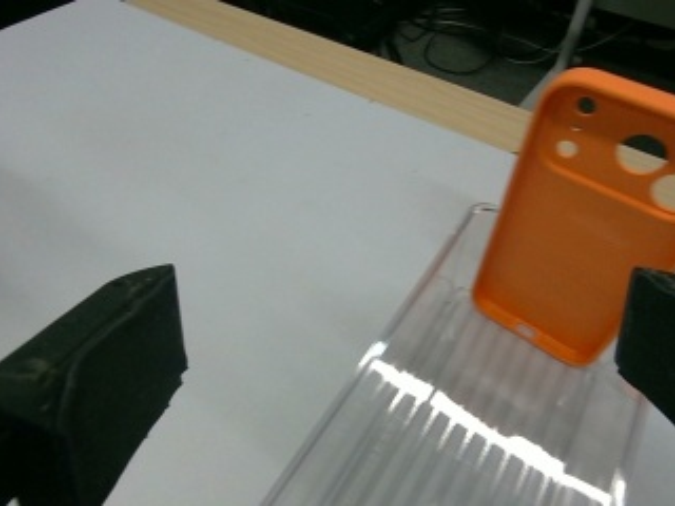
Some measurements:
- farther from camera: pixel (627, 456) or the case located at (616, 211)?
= pixel (627, 456)
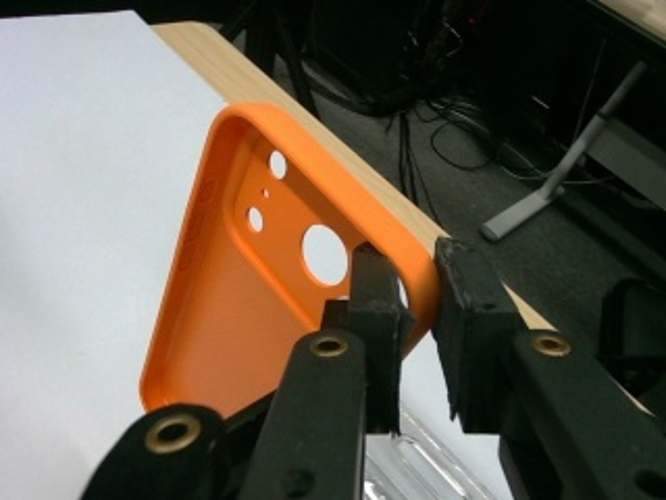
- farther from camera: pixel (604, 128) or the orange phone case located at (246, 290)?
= pixel (604, 128)
